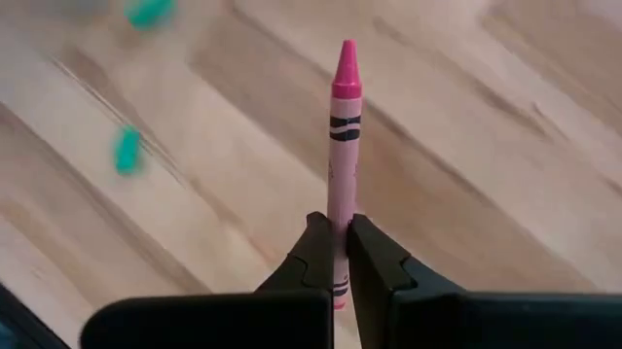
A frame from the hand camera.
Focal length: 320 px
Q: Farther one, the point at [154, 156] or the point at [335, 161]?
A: point at [154, 156]
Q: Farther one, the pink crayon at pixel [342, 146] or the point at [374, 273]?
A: pink crayon at pixel [342, 146]
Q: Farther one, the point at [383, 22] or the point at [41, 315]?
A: point at [41, 315]
